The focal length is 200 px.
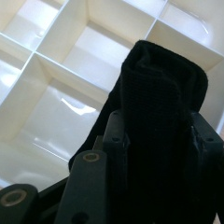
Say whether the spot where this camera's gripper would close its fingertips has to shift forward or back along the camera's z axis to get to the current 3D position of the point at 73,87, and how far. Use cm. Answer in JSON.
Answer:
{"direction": "forward", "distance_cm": 6.8}

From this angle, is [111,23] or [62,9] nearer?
[62,9]

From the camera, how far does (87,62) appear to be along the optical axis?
0.187 m

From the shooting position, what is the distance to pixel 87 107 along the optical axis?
0.180 meters

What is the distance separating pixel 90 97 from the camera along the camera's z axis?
0.179 m

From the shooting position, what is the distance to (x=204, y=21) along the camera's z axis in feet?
0.639

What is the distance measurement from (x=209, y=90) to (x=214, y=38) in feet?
0.261

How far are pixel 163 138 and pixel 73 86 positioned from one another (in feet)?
0.377

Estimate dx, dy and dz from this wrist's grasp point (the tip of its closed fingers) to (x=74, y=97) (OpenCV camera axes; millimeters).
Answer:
(-54, -21, 71)

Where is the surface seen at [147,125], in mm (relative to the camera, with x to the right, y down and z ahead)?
(14, 5, 80)

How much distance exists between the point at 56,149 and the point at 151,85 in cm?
12.2

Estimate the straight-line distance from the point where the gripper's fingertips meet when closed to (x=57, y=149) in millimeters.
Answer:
95

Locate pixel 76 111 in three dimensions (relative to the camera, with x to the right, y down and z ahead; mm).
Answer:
(-30, 0, 180)

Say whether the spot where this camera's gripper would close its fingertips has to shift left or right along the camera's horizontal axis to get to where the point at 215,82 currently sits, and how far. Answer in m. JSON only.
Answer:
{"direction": "right", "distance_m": 0.054}

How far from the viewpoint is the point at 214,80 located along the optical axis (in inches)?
5.74

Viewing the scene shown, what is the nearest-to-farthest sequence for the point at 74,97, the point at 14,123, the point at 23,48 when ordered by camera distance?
the point at 23,48 < the point at 14,123 < the point at 74,97

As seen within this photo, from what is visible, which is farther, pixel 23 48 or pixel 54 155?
pixel 54 155

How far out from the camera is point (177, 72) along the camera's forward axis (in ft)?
0.313

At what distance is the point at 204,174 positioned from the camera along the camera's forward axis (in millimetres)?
72

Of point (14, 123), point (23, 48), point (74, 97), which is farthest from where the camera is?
point (74, 97)

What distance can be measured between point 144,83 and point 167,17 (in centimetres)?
15.1

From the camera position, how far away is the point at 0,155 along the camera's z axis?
13.2cm

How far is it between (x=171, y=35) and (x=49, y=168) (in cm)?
14.1

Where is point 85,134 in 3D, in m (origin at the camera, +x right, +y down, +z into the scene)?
(-0.022, 0.020, 0.177)

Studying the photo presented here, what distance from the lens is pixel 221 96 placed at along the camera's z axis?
0.107 metres

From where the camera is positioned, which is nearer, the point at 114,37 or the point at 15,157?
the point at 15,157

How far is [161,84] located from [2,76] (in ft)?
0.510
